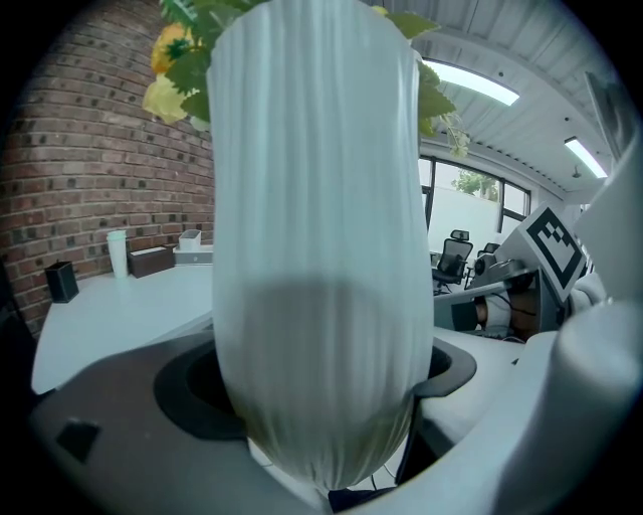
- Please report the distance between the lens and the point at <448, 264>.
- The point at <448, 264> lies at roughly 218.6 centimetres from the camera.
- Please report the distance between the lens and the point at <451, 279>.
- The point at <451, 279> lies at roughly 197.7 centimetres from the camera.
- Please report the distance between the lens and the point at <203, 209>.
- The point at <203, 209> lies at roughly 81.9 centimetres from the camera.
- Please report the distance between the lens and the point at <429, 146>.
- The point at <429, 146> lies at roughly 212.3 centimetres from the camera.
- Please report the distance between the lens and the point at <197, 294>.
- The point at <197, 294> lies at roughly 43.5 centimetres from the camera.
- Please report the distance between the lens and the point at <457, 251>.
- The point at <457, 251> lies at roughly 205.1 centimetres from the camera.
